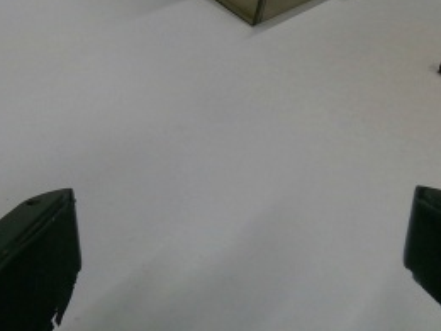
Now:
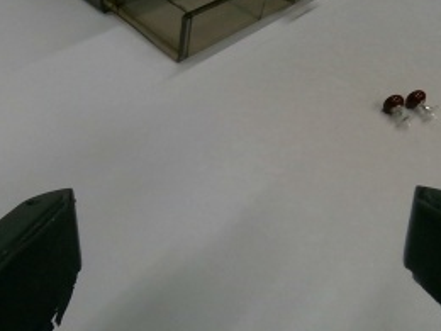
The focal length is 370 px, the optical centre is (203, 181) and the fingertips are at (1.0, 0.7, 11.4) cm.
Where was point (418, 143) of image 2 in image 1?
out of view
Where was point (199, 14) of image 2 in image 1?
out of view
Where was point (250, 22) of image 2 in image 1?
out of view
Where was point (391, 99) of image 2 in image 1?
out of view
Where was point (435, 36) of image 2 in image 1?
out of view
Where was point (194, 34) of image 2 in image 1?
[268, 0]
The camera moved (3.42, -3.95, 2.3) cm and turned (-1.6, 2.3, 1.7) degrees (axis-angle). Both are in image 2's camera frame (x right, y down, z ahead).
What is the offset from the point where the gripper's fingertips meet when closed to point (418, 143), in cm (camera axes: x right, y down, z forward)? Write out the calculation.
Match in image 1: out of view, so can't triangulate
Depth by eye ≈ 20.3 cm
Right of the camera = (x − centre x) × depth ÷ focal length = (418 − 203) × 20.3 ÷ 370 = 11.8 cm
Down from the camera = (y − centre y) × depth ÷ focal length = (143 − 181) × 20.3 ÷ 370 = -2.1 cm
From the fingertips = (right, down, depth) − fingertips = (11.8, -2.1, 20.3) − (1.0, 0.7, 11.4) = (10.8, -2.8, 8.9) cm
Between the fingers? no
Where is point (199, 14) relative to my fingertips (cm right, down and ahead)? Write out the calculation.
Match in image 1: out of view, so can't triangulate
Depth by eye ≈ 20.1 cm
Right of the camera = (x − centre x) × depth ÷ focal length = (199 − 203) × 20.1 ÷ 370 = -0.2 cm
Down from the camera = (y − centre y) × depth ÷ focal length = (14 − 181) × 20.1 ÷ 370 = -9.1 cm
From the fingertips = (right, down, depth) − fingertips = (-0.2, -9.1, 20.1) − (1.0, 0.7, 11.4) = (-1.2, -9.8, 8.7) cm
Between the fingers? no
